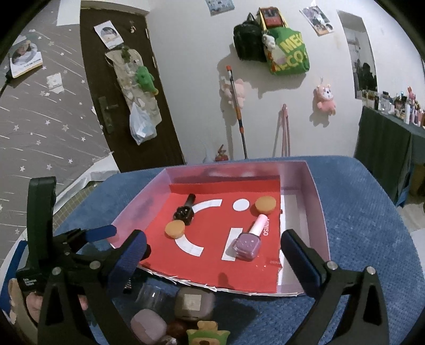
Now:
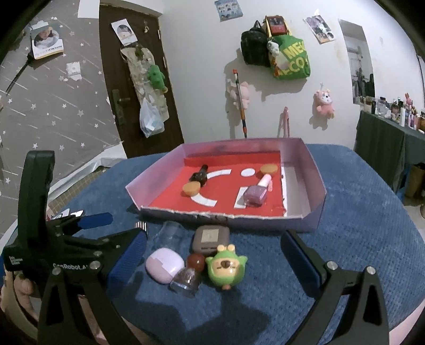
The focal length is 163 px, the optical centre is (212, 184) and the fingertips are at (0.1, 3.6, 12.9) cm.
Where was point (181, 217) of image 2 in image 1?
[161, 276]
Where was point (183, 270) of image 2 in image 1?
[164, 337]
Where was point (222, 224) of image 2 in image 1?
[206, 288]
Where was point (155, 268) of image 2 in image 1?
[139, 331]
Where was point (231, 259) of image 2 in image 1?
[210, 339]
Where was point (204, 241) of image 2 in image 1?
[185, 308]
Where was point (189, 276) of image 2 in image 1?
out of view
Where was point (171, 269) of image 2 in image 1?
[153, 335]
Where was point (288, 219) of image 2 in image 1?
[280, 295]
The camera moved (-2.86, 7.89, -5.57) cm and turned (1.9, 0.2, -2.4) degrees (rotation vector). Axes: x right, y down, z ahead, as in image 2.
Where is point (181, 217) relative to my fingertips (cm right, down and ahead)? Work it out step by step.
Same point in image 1: (161, 276)
Lens distortion: too large to triangulate
Depth ≈ 24.2 cm
Right of the camera ≈ -4.9 cm
Down from the camera ≈ 5.0 cm
From the fingertips = (right, down, depth) - fingertips = (-4.9, 5.0, 24.2) - (0.1, 3.6, 12.9) = (-5.0, 1.4, 11.3) cm
Is that point where the fingertips would close? no
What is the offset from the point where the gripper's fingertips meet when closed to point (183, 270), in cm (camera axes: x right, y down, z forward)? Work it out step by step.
Same point in image 1: (164, 337)
Lens distortion: too large to triangulate
Depth ≈ 16.4 cm
Right of the camera ≈ -3.4 cm
Down from the camera ≈ 9.8 cm
From the fingertips = (right, down, depth) - fingertips = (-3.4, 9.8, 16.4) - (0.1, 3.6, 12.9) = (-3.5, 6.2, 3.5) cm
Is that point where the fingertips would close? no
